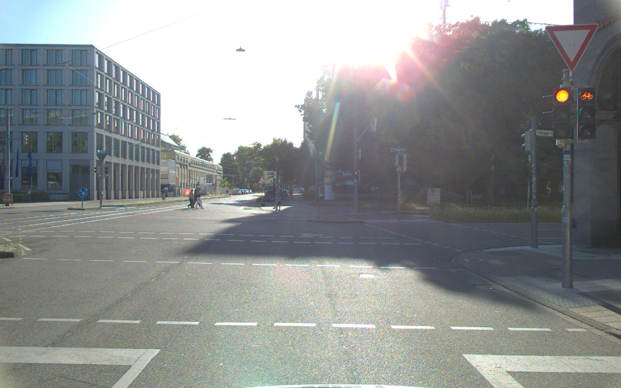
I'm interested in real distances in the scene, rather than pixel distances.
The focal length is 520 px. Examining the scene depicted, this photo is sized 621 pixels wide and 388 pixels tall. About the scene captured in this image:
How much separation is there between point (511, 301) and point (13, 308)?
22.8ft

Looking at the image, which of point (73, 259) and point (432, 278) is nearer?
point (432, 278)

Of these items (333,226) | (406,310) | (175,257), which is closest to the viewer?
(406,310)

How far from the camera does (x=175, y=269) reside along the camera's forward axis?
33.6 feet

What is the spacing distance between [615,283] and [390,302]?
4.03 meters

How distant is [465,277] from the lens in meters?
10.1

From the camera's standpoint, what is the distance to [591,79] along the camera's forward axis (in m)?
13.7

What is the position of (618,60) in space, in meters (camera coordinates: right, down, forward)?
(7.61, -3.12, 13.11)

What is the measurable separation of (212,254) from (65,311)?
6.21 meters

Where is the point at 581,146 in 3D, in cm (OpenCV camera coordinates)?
(726, -115, 1427)

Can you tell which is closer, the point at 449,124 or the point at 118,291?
the point at 118,291

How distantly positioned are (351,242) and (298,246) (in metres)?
2.03

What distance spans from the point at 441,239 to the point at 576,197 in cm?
447

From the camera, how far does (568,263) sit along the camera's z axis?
10.9 m

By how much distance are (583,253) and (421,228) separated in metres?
9.15

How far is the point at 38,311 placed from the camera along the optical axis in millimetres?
6608

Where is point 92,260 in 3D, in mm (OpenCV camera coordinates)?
(-4812, 1433, 11272)

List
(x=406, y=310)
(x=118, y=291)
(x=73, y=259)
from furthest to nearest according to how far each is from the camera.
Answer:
(x=73, y=259) → (x=118, y=291) → (x=406, y=310)

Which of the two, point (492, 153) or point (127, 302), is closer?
point (127, 302)

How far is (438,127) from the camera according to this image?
136 ft

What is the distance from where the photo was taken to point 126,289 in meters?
8.20

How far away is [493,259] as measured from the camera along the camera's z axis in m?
12.4

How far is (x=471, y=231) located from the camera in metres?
20.2
